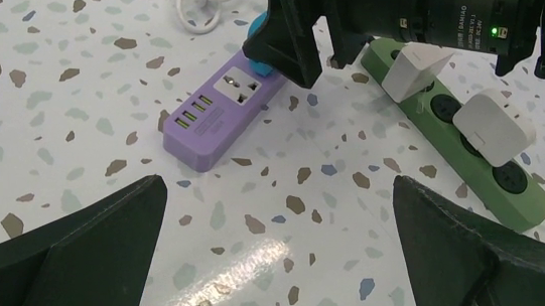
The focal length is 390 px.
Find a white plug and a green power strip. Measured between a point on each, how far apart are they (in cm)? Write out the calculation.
White plug: at (491, 123), depth ≈ 35.7 cm
Green power strip: at (520, 211), depth ≈ 36.3 cm
Difference across the image ≈ 8.8 cm
Depth difference = 36.3 - 35.7 = 0.6 cm
Distance = √(difference across the image² + depth difference²) = √(8.8² + 0.6²) = 8.8 cm
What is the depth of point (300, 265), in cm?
31.3
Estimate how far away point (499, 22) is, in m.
0.219
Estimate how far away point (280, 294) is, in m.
0.297
